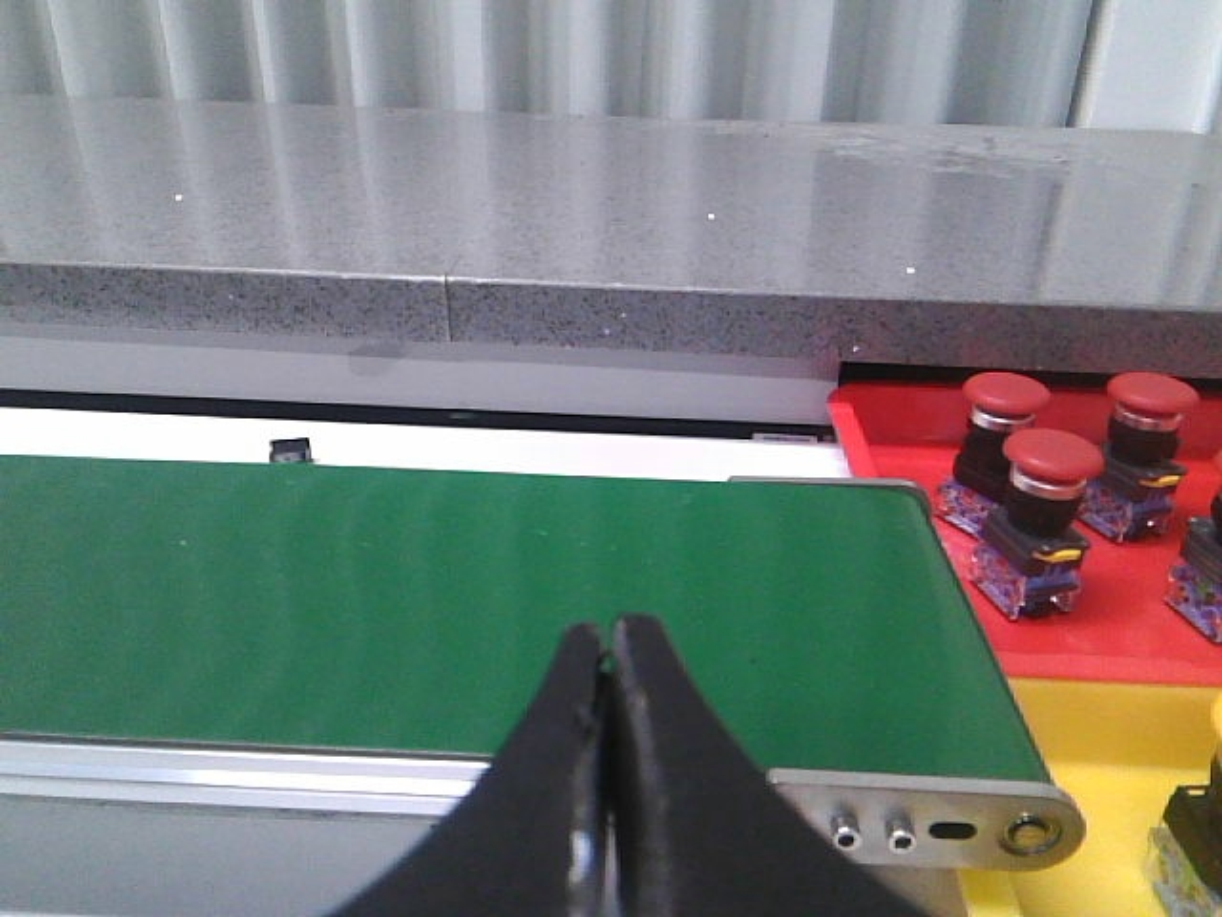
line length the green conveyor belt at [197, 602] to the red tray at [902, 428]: 0.388m
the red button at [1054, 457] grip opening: 0.036m
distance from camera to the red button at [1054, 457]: 0.380m
